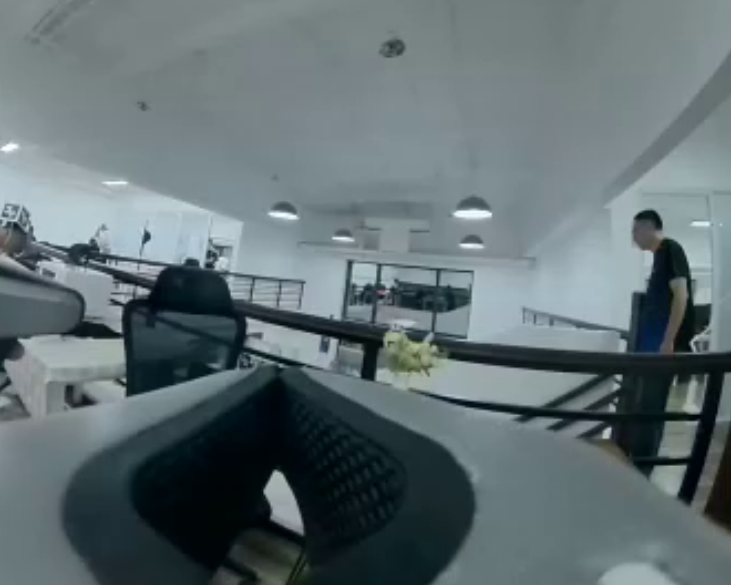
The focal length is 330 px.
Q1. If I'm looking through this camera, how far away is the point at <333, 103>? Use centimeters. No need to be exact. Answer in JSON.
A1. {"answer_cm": 355}

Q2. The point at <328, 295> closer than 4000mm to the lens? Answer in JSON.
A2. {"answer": false}

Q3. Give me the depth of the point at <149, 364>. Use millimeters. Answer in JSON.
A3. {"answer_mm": 1133}

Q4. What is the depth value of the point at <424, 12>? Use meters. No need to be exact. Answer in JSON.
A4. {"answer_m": 2.26}

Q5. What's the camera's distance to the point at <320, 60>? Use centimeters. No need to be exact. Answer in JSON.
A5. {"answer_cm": 287}

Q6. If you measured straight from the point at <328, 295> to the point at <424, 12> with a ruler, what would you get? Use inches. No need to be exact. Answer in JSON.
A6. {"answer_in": 201}

